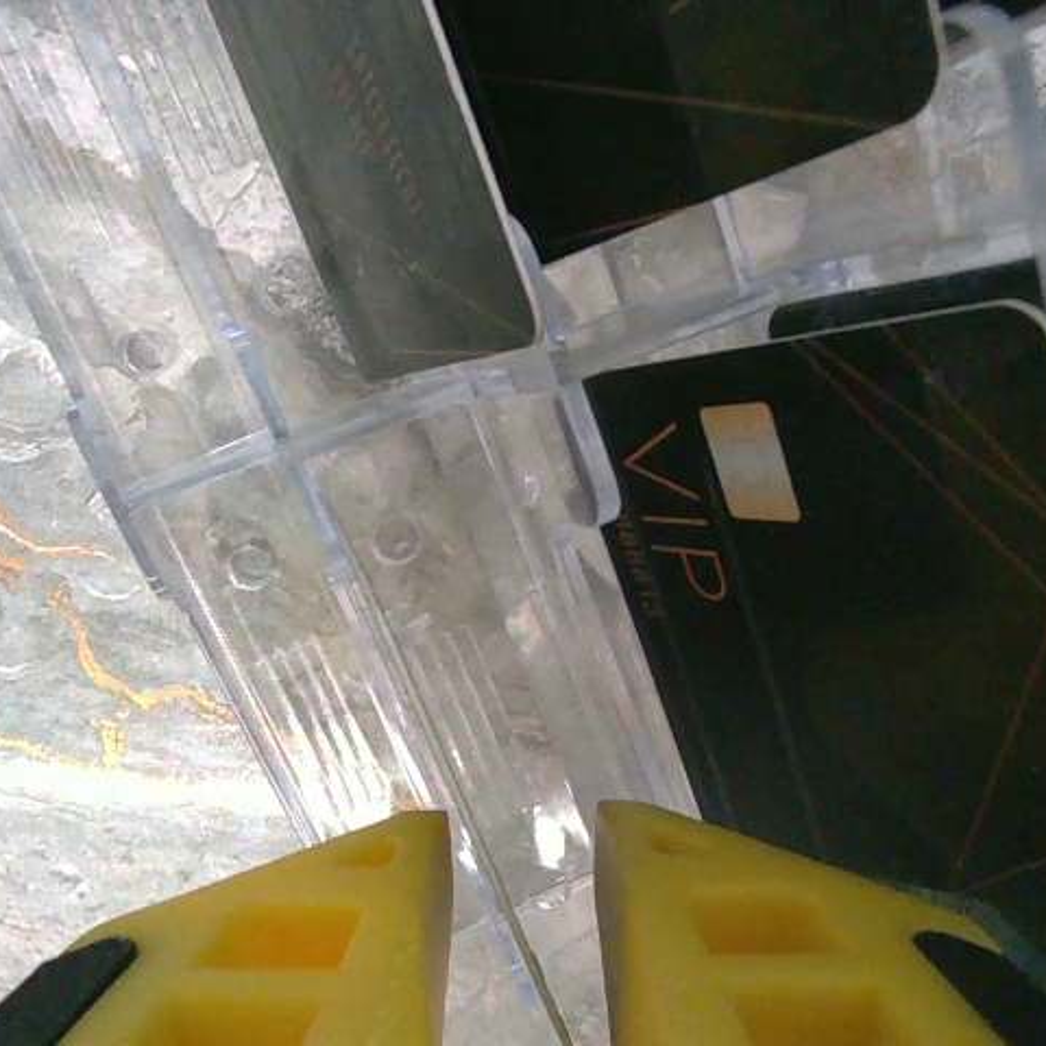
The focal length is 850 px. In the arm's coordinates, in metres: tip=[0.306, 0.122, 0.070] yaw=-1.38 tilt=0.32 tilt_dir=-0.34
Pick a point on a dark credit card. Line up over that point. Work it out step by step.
Dark credit card: at (626, 110)
Spot straight below the gripper: (467, 674)
Error right in the image ≈ 0.006 m
Error up in the image ≈ 0.070 m
Image right, in the arm's axes = (cos(yaw), sin(yaw)) = (cos(-1.38), sin(-1.38)) = (0.190, -0.982)
Image up, in the arm's axes = (-sin(yaw), cos(yaw)) = (0.982, 0.190)
Move = error right · image right + error up · image up = 0.006 · (0.190, -0.982) + 0.070 · (0.982, 0.190) = (0.070, 0.007) m
Target = tip + move = (0.306, 0.122) + (0.070, 0.007) = (0.376, 0.129) m
Length of the move = √(0.070² + 0.007²) = 0.070 m
Lined up before moving (within 0.02 m)? 0.070 ≥ 0.02, so no
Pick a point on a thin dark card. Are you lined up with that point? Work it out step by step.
Thin dark card: at (848, 539)
Spot straight below the gripper: (467, 674)
Error right in the image ≈ 0.023 m
Error up in the image ≈ 0.036 m
Image right, in the arm's axes = (cos(yaw), sin(yaw)) = (cos(-1.38), sin(-1.38)) = (0.190, -0.982)
Image up, in the arm's axes = (-sin(yaw), cos(yaw)) = (0.982, 0.190)
Move = error right · image right + error up · image up = 0.023 · (0.190, -0.982) + 0.036 · (0.982, 0.190) = (0.040, -0.016) m
Target = tip + move = (0.306, 0.122) + (0.040, -0.016) = (0.346, 0.106) m
Length of the move = √(0.040² + (-0.016)²) = 0.043 m
Lined up (within 0.02 m)? 0.043 ≥ 0.02, so no
